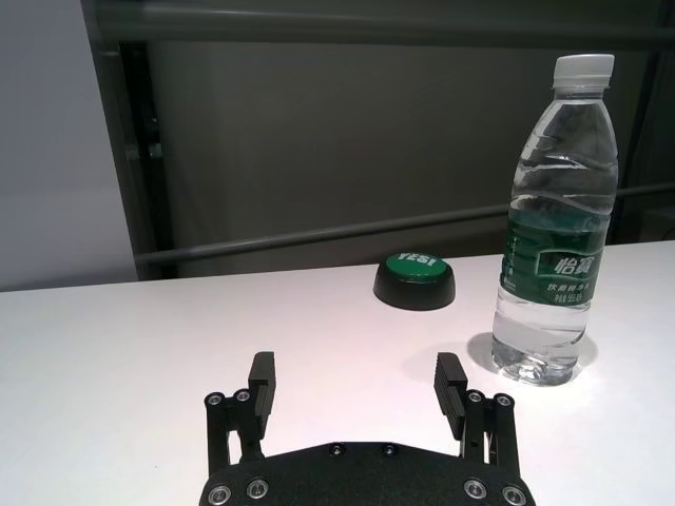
* **the button at (416, 278) distance from viewpoint:** 40.6 cm
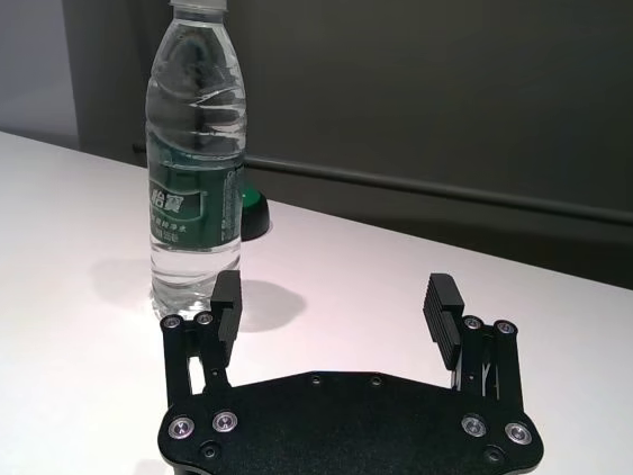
* **the bottle at (196, 146) distance from viewpoint:** 25.4 cm
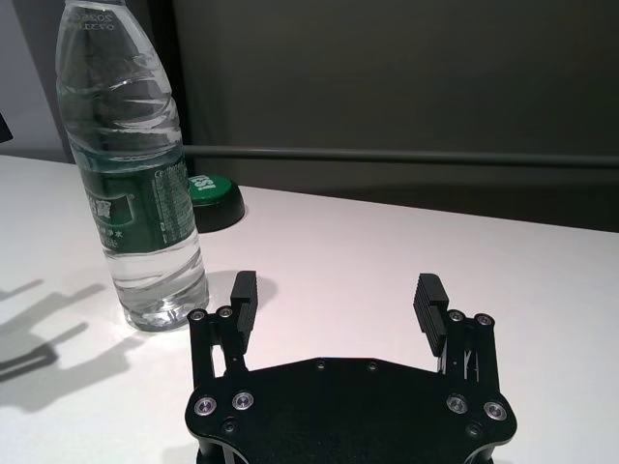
* **the bottle at (131, 185) distance from viewpoint:** 21.5 cm
